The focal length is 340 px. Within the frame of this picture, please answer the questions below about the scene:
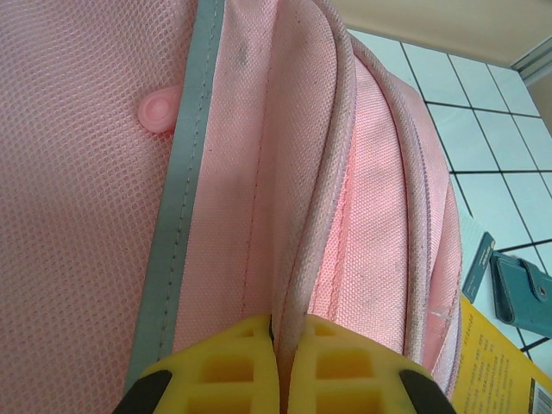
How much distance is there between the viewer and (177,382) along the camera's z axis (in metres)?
0.060

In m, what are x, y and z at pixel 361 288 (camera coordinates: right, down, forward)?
(0.027, 0.024, 0.104)

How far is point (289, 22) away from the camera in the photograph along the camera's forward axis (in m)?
0.114

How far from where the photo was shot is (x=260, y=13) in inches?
4.83

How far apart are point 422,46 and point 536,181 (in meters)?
0.258

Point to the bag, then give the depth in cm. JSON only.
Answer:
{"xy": [362, 197], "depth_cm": 11.2}

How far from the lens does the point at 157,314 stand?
103mm

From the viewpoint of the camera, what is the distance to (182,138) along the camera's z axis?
0.381 ft

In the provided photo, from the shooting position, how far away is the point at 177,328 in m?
0.102

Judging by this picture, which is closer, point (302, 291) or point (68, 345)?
point (302, 291)

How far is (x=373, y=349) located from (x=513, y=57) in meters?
0.741

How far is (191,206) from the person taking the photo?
0.112m

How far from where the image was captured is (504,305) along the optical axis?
1.127 feet

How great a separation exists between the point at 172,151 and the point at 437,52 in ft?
1.690

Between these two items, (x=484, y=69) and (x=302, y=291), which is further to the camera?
(x=484, y=69)

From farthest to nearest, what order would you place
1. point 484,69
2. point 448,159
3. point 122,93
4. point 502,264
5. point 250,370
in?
point 484,69
point 448,159
point 502,264
point 122,93
point 250,370

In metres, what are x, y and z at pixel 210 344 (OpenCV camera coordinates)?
(-0.014, 0.029, 0.074)

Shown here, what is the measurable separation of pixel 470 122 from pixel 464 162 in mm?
80
